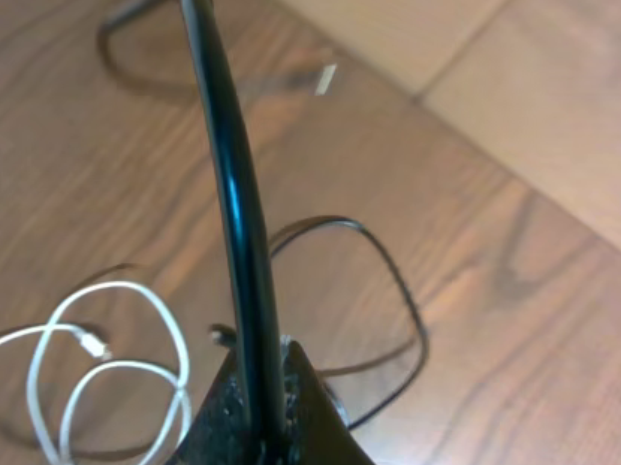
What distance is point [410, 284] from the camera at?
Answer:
Around 0.401 m
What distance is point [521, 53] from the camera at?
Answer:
Around 0.358 m
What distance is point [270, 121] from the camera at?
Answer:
Around 0.405 m
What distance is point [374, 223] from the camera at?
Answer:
Around 0.404 m
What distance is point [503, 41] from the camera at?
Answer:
Around 0.360 m
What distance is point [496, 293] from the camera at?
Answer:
Around 0.410 m
